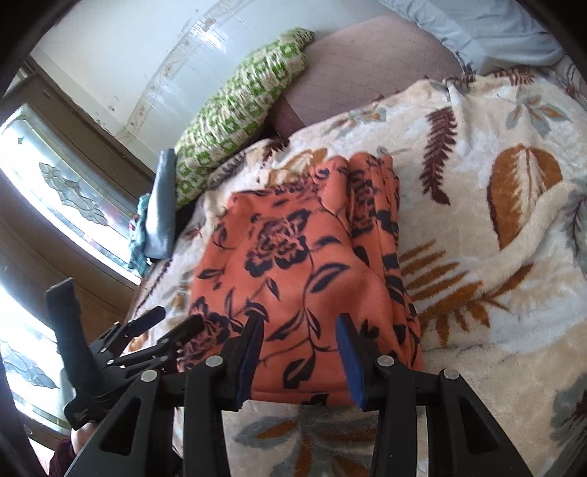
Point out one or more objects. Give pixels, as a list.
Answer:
- patterned-glass window [55,184]

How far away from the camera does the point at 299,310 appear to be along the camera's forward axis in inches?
5.96

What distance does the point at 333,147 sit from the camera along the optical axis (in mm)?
369

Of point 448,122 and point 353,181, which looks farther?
point 448,122

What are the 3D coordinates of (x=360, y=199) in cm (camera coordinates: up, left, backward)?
(5.1, -5.5, -18.7)

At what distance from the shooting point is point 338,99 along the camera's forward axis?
0.45 m

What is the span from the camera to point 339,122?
16.36 inches

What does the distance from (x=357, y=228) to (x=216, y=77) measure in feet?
3.15

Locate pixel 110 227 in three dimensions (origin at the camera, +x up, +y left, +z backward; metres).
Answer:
(0.157, 0.944, -0.836)

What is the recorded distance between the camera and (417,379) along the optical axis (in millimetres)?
66

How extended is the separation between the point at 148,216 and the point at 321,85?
638 mm

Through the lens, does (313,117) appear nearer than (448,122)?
No

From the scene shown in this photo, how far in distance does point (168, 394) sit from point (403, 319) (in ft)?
0.40

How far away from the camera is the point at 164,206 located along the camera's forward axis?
563 millimetres

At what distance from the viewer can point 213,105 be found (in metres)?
0.49

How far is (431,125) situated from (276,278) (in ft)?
1.04

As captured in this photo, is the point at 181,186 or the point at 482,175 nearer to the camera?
the point at 482,175

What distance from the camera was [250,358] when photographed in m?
0.08
